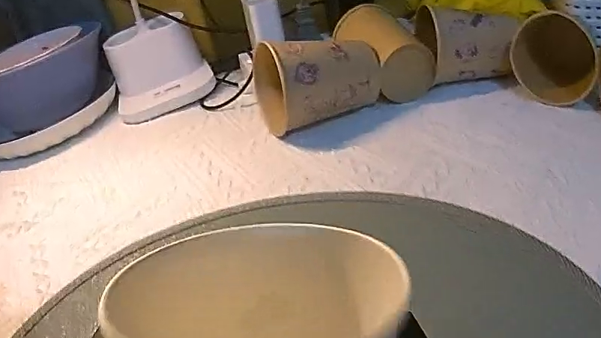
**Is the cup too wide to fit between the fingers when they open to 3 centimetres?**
Yep

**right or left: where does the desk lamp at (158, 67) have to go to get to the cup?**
right

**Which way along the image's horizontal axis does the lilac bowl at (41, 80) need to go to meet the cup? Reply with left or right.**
right

